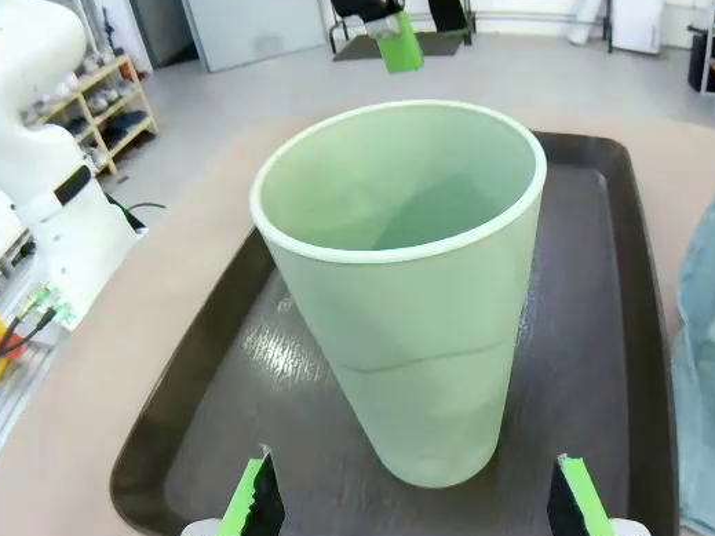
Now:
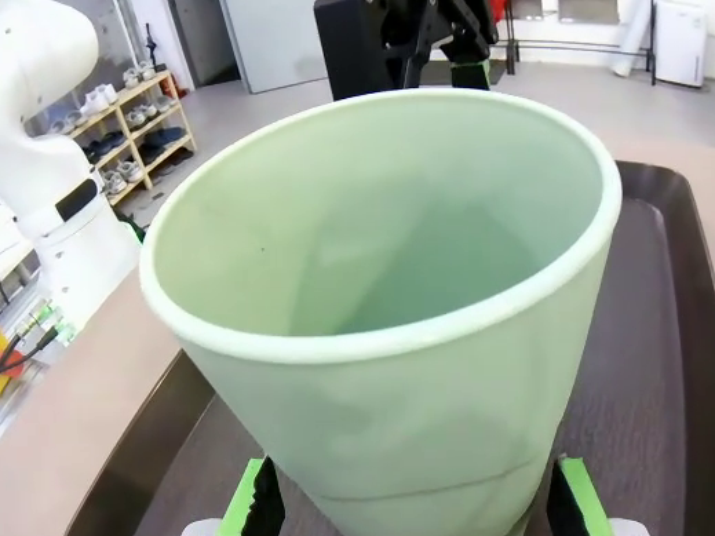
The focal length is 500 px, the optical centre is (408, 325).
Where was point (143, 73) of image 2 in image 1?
[103, 58]
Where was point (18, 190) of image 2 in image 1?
[17, 179]
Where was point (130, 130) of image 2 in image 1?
[92, 115]
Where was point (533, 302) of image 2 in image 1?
[497, 225]
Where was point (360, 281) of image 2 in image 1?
[375, 231]
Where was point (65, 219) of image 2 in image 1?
[63, 204]
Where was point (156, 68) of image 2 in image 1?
[115, 52]
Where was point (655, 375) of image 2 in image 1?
[598, 308]
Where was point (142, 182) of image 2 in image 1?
[107, 167]
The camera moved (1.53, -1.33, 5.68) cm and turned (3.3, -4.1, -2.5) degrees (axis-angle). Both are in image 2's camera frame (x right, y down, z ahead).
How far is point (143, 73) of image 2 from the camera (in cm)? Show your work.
Same point in image 1: (103, 58)
Lens distortion: too large to triangulate
Depth ≈ 260.3 cm
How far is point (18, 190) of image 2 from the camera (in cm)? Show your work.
Same point in image 1: (17, 179)
Lens distortion: too large to triangulate
Depth ≈ 40.6 cm
